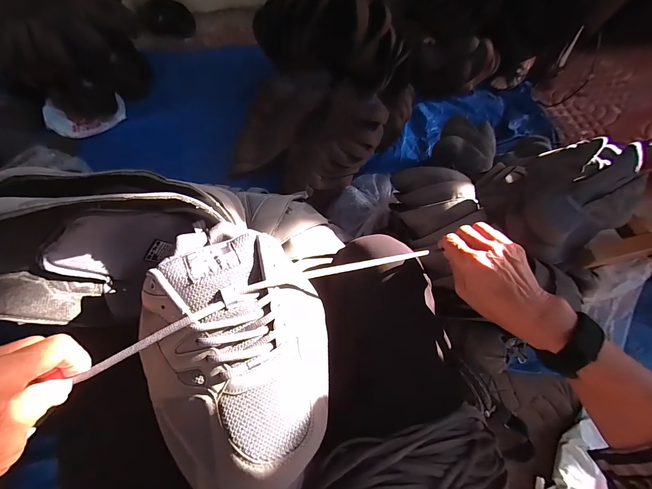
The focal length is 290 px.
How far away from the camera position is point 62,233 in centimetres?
24.7

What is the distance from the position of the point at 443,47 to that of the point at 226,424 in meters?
1.279

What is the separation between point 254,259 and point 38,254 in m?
0.178

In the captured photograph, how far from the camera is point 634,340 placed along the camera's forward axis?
0.710 m

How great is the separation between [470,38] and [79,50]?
1.277 metres

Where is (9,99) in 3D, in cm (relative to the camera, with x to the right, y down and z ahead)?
(-109.6, -50.4, 101.0)

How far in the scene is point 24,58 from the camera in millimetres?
804

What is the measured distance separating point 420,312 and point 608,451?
206 millimetres

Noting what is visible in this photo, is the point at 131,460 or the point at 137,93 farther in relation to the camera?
the point at 137,93

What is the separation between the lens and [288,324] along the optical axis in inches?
10.53

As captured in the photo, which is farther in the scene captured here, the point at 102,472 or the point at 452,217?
the point at 452,217

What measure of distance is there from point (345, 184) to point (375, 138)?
0.514 feet

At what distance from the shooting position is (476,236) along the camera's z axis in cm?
33.0

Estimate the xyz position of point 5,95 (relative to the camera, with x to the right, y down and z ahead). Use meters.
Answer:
(-1.111, -0.517, 1.011)

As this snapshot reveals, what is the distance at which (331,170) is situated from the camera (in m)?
0.826

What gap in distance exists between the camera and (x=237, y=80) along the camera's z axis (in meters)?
1.339

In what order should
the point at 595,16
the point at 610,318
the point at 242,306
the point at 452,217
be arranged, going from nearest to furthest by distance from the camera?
the point at 242,306 < the point at 452,217 < the point at 610,318 < the point at 595,16

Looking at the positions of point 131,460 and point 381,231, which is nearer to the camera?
point 131,460

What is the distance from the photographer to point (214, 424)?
0.228 meters

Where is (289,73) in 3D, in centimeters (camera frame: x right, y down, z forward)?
(-10.6, -49.4, 84.1)

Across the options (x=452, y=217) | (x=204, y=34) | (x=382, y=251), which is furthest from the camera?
(x=204, y=34)

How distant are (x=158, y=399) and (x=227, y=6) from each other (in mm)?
1625

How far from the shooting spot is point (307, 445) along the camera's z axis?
222 mm
